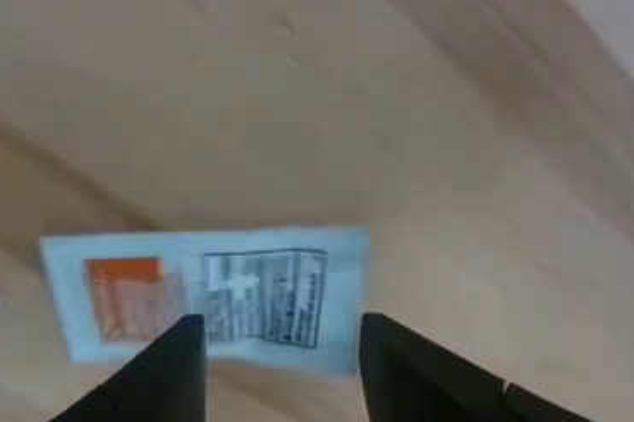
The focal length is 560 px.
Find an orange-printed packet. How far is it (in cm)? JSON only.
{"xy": [205, 294], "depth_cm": 11.6}
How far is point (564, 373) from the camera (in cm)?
12.9
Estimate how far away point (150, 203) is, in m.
0.11
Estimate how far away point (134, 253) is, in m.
0.11
